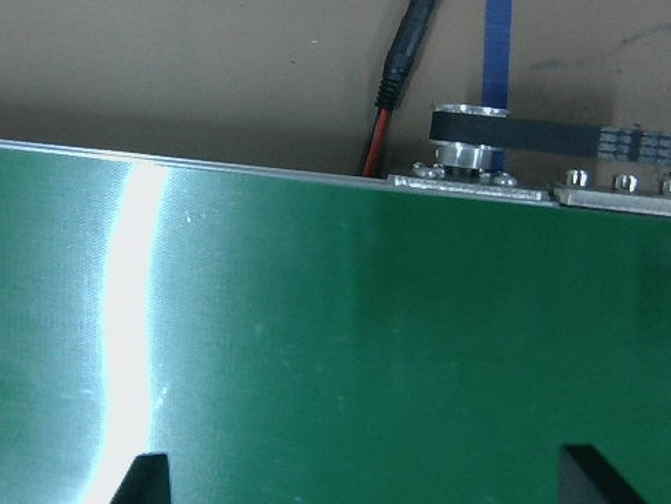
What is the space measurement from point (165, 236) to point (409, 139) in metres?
0.111

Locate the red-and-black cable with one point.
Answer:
(413,48)

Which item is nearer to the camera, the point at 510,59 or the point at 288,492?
the point at 288,492

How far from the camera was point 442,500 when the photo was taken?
0.218m

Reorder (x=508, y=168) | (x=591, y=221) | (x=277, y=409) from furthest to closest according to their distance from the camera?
(x=508, y=168), (x=277, y=409), (x=591, y=221)

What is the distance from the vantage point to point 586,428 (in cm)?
20.9

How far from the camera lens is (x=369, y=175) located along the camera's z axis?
267 millimetres

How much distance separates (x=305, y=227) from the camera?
0.676 feet

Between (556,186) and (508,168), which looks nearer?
(556,186)

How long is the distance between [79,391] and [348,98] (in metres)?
0.154

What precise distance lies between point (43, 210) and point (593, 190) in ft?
0.591

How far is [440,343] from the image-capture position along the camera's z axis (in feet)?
0.684

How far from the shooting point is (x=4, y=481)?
23.4 centimetres

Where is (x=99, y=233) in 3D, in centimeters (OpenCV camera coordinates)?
(-8.1, -0.6, 21.5)

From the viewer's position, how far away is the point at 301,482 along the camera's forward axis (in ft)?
0.728

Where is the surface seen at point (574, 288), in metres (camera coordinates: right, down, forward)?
(0.074, 0.011, 0.200)

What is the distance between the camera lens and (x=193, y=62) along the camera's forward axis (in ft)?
0.882
